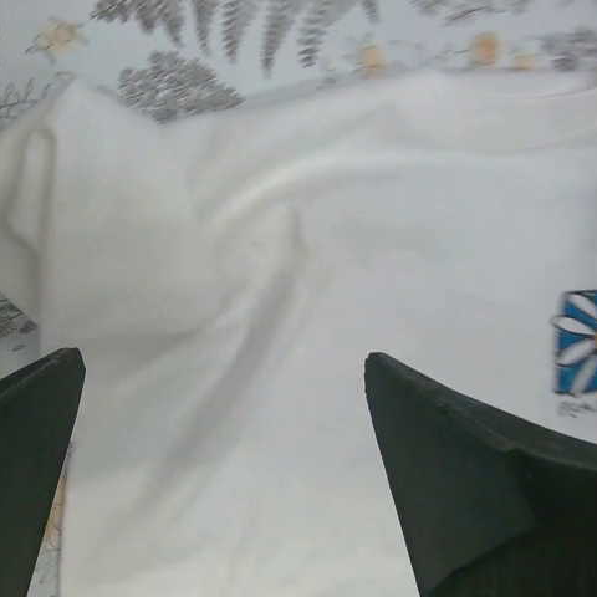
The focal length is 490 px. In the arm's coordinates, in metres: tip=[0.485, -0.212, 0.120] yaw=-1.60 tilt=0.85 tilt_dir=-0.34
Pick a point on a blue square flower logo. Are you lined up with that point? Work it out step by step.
Blue square flower logo: at (593, 323)
Where the gripper would land, going straight down: (163, 327)
Error right in the image ≈ 0.282 m
Error up in the image ≈ -0.007 m
Image right, in the arm's axes = (cos(yaw), sin(yaw)) = (cos(-1.60), sin(-1.60)) = (-0.029, -1.000)
Image up, in the arm's axes = (-sin(yaw), cos(yaw)) = (1.000, -0.029)
Move = error right * image right + error up * image up = 0.282 * (-0.029, -1.000) + (-0.007) * (1.000, -0.029) = (-0.015, -0.282) m
New position = tip + move = (0.485, -0.212) + (-0.015, -0.282) = (0.470, -0.494) m
Distance to move = sqrt((-0.015)^2 + (-0.282)^2) = 0.282 m
Lined up (within 0.02 m)? 0.282 >= 0.02, so no
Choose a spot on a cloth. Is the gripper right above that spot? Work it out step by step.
Cloth: at (428, 218)
Where the gripper would land, going straight down: (163, 327)
Error right in the image ≈ 0.147 m
Error up in the image ≈ 0.056 m
Image right, in the arm's axes = (cos(yaw), sin(yaw)) = (cos(-1.60), sin(-1.60)) = (-0.029, -1.000)
Image up, in the arm's axes = (-sin(yaw), cos(yaw)) = (1.000, -0.029)
Move = error right * image right + error up * image up = 0.147 * (-0.029, -1.000) + 0.056 * (1.000, -0.029) = (0.052, -0.149) m
New position = tip + move = (0.485, -0.212) + (0.052, -0.149) = (0.537, -0.361) m
Distance to move = sqrt(0.052^2 + (-0.149)^2) = 0.158 m
Lined up (within 0.02 m)? 0.158 >= 0.02, so no
